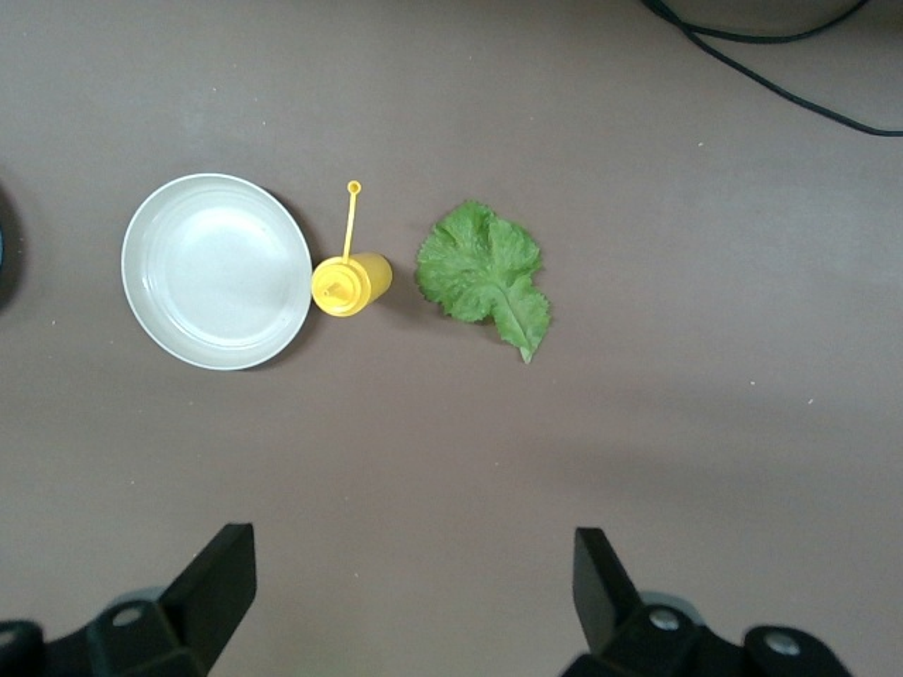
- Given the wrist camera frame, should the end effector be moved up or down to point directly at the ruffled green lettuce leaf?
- Up.
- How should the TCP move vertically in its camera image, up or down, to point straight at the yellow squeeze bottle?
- Up.
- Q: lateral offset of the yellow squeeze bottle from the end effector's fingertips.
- 6.6 cm left.
